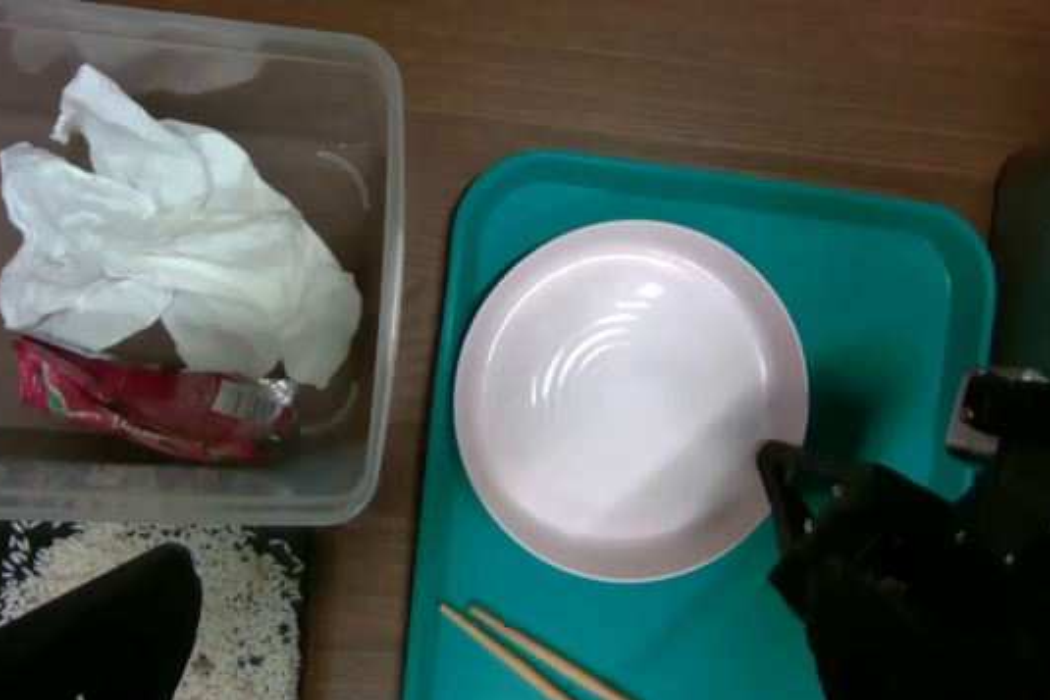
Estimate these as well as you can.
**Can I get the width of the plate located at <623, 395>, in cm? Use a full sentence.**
Edge to edge, the plate located at <623, 395> spans 17.2 centimeters.

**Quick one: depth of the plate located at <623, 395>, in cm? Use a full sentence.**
The plate located at <623, 395> appears at a camera distance of 34.4 centimeters.

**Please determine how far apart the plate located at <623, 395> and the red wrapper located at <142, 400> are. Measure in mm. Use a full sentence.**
A string stretched from the plate located at <623, 395> to the red wrapper located at <142, 400> would measure 241 millimeters.

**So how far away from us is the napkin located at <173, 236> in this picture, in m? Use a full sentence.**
The napkin located at <173, 236> sits 0.292 meters from the camera.

